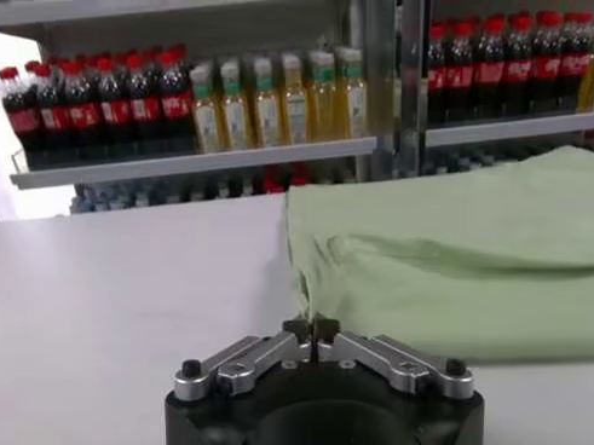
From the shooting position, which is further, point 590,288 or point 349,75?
point 349,75

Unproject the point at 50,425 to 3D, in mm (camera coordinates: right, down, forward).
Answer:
(-127, 104, 199)

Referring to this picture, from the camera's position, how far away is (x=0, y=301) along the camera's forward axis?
1.003 feet

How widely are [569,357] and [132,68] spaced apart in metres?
0.956

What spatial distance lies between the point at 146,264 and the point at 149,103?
0.684 meters

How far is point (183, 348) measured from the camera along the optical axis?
24.5cm

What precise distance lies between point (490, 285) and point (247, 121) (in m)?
0.771

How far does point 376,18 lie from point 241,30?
0.450 m

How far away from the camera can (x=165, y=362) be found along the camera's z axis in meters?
0.236

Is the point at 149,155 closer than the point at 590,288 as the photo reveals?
No

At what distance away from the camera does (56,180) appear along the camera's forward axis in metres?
0.951

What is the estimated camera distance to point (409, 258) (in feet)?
1.005

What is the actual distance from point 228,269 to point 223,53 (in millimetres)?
1026

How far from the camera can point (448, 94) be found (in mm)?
983

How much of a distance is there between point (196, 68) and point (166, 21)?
0.290 metres

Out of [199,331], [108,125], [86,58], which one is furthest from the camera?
[86,58]

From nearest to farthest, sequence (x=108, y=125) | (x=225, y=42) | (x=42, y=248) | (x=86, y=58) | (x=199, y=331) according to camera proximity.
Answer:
(x=199, y=331), (x=42, y=248), (x=108, y=125), (x=86, y=58), (x=225, y=42)

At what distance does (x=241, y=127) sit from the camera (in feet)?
3.130

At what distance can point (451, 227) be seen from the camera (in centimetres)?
36.0

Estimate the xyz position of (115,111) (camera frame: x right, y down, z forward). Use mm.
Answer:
(-421, -256, 913)

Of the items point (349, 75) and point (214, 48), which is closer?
point (349, 75)

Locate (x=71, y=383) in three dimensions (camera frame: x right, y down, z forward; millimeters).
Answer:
(-130, 93, 223)

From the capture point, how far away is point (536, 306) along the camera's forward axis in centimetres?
25.7
